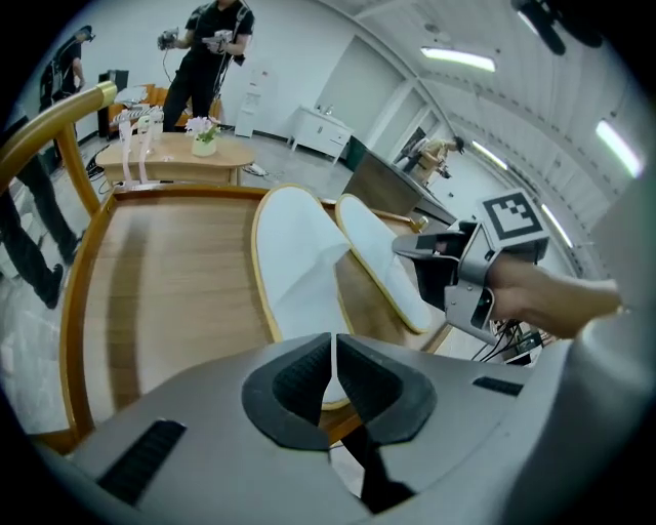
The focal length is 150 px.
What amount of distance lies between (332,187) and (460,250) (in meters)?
2.202

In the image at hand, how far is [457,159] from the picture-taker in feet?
12.382

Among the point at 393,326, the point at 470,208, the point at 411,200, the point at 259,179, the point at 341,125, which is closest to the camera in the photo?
the point at 393,326

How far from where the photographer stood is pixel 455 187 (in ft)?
13.384

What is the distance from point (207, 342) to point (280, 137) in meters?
3.475

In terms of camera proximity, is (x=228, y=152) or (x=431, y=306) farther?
(x=228, y=152)

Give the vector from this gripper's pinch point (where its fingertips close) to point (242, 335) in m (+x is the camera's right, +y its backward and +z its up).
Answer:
(-0.086, -0.005, -0.012)

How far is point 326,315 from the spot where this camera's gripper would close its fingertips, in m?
0.052

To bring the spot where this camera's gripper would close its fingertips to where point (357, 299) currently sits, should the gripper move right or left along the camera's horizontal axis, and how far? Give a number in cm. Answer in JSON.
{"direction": "right", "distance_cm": 2.4}

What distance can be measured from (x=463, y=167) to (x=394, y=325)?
20.691 ft

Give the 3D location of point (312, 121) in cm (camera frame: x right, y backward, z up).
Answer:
(-34.1, -206.2, 231.7)

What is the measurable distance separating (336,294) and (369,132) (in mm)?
4244

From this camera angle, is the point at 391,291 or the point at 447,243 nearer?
the point at 447,243

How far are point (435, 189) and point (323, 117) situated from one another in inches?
181.69

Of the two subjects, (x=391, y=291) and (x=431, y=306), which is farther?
(x=431, y=306)

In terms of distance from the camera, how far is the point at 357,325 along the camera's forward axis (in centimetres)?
17.5

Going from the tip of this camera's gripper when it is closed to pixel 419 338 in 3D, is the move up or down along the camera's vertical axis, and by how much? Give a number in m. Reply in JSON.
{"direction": "down", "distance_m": 0.068}

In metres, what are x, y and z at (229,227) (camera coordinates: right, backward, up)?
(-0.122, -0.161, 0.039)

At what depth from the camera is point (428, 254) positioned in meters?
0.170

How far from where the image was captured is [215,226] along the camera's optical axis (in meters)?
0.152

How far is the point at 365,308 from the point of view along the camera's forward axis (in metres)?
0.196

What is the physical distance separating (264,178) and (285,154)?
3.519 ft

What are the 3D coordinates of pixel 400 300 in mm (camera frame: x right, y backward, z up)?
(105, -225, -64)

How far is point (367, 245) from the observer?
0.244m

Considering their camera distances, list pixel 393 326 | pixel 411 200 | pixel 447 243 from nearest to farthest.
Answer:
pixel 447 243 < pixel 393 326 < pixel 411 200

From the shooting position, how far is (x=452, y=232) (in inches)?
5.92

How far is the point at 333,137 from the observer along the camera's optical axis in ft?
8.002
